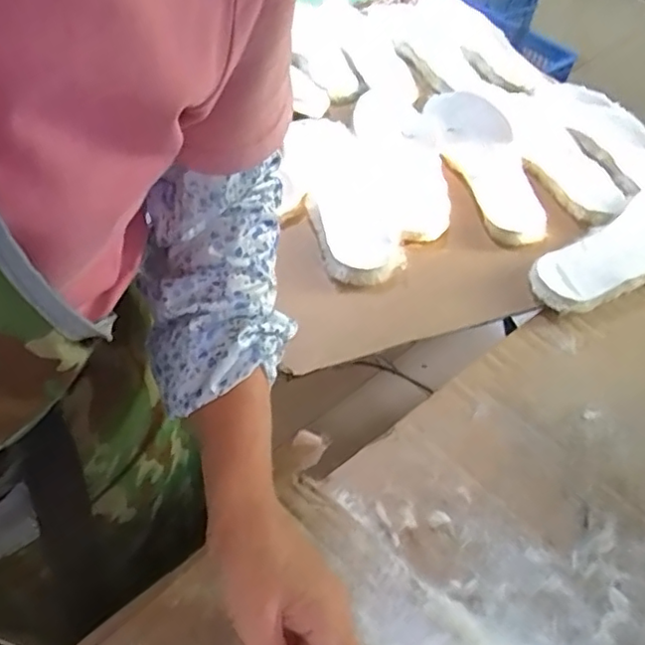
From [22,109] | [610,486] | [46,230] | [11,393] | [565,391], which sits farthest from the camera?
[565,391]

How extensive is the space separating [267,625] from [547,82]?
0.764m

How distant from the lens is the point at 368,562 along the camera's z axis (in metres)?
0.397

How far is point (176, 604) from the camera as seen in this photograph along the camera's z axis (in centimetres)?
36.7

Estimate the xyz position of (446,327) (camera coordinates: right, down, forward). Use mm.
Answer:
(109, 5, 557)

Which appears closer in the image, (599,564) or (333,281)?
(599,564)

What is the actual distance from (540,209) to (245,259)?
41.5cm

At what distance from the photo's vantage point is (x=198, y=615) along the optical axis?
1.187ft

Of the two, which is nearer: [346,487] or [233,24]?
[233,24]

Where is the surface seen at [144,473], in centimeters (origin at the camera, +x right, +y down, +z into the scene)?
(-13.6, 11.5, 46.3)

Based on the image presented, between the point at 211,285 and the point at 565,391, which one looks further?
the point at 565,391

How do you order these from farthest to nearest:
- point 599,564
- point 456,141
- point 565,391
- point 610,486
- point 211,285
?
point 456,141
point 565,391
point 610,486
point 599,564
point 211,285

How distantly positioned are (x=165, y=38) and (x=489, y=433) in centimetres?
39.5

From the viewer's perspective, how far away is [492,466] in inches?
18.93

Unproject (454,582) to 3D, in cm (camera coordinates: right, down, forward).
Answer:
(8.8, 17.3, 40.9)

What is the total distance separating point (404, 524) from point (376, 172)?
40.2 cm

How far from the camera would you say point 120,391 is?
0.408m

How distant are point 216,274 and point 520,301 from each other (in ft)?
1.124

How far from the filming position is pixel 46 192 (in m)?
0.206

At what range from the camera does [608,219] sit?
663 millimetres

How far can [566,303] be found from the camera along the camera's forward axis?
586mm

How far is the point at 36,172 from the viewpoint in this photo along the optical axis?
0.201 m
